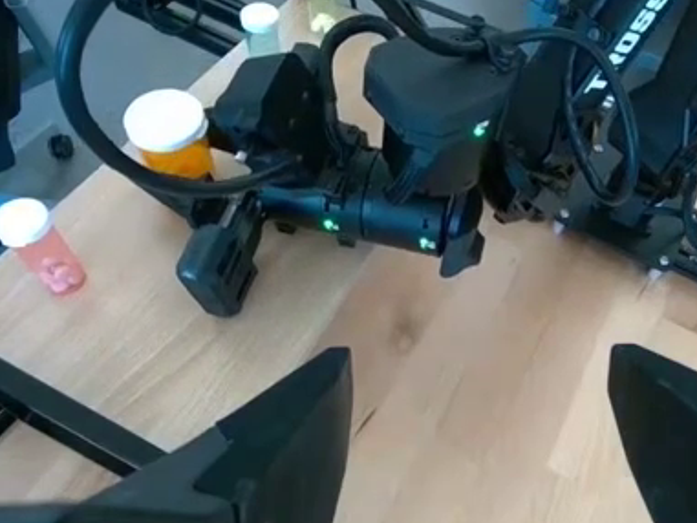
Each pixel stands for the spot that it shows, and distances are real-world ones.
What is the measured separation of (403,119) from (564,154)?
0.121 meters

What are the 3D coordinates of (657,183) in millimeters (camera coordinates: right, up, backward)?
(273, 69, -493)

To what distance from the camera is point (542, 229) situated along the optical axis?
1.933 feet

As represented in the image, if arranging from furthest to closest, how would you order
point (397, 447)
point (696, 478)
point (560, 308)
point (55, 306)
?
1. point (560, 308)
2. point (397, 447)
3. point (55, 306)
4. point (696, 478)

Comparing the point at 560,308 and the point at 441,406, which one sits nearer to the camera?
the point at 441,406

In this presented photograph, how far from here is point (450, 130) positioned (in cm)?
27.3

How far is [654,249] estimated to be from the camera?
545 millimetres

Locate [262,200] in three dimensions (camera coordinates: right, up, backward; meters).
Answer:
(-0.048, 0.035, -0.350)

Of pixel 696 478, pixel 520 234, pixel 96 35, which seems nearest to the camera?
pixel 696 478

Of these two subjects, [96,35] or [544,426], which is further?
[96,35]

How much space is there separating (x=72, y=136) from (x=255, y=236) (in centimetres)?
163.3

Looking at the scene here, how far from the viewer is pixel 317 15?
0.518 metres

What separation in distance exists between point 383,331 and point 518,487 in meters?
0.173

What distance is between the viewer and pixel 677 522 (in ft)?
0.254

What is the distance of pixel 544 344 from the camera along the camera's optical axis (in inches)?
20.38

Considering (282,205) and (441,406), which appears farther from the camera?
(441,406)

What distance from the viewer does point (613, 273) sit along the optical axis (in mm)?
559

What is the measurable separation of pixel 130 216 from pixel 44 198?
138.6 cm

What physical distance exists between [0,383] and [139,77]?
176.8 centimetres

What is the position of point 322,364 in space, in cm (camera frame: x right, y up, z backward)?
(-0.4, -1.7, -9.8)

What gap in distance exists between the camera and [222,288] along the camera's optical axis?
0.328 m

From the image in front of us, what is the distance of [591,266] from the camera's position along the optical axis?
0.565m

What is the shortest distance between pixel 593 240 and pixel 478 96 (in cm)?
37.1
